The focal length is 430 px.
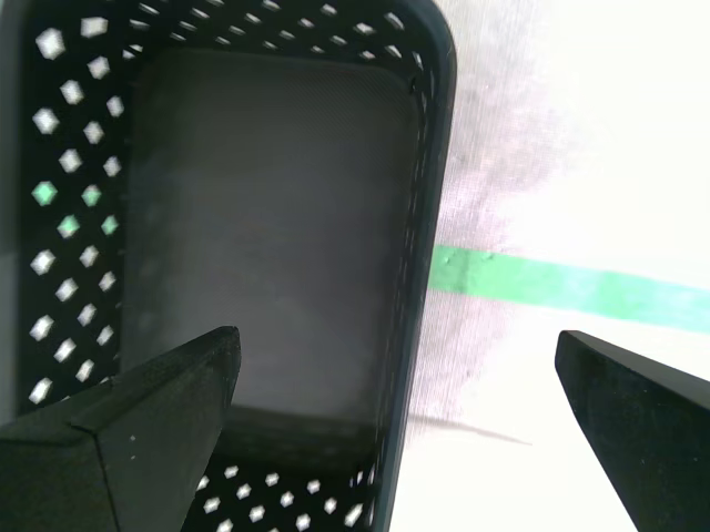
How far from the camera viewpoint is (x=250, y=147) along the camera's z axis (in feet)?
0.589

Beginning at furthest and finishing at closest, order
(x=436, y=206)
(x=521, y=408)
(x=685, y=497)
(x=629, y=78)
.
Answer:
(x=521, y=408) > (x=629, y=78) > (x=436, y=206) > (x=685, y=497)

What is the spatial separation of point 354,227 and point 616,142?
0.110 m

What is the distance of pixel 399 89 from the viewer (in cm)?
17.1

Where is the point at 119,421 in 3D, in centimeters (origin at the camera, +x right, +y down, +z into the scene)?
(-3.5, 2.2, 6.1)

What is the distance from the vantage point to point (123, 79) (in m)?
0.171

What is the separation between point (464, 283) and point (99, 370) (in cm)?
16.2

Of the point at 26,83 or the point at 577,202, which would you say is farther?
the point at 577,202

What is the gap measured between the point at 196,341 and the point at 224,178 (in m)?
0.107

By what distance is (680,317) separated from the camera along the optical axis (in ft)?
0.574

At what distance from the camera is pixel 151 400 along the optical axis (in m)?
0.068

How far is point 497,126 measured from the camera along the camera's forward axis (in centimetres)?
17.2

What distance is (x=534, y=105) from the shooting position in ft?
0.555

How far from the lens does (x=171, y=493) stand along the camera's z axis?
0.076 metres

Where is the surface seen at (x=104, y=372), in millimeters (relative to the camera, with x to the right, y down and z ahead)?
(-114, 46, 187)

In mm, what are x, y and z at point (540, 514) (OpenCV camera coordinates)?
(80, 112, 192)

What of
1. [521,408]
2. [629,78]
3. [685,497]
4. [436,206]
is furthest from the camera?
[521,408]

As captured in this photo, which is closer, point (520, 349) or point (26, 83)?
point (26, 83)

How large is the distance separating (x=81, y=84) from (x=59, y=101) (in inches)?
0.47

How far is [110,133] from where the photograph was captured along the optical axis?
0.170 meters

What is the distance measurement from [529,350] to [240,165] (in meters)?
0.147

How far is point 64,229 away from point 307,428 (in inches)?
5.01

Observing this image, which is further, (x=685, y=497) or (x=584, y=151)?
(x=584, y=151)
